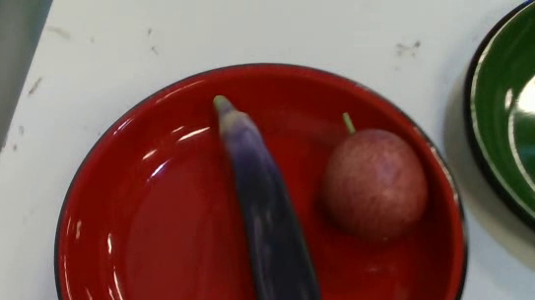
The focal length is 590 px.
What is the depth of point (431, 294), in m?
0.338
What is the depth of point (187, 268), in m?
0.385
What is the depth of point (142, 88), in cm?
45.6
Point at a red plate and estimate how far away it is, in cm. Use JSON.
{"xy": [152, 247], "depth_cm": 39.4}
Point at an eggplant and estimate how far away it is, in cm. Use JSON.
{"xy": [283, 271], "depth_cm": 33.6}
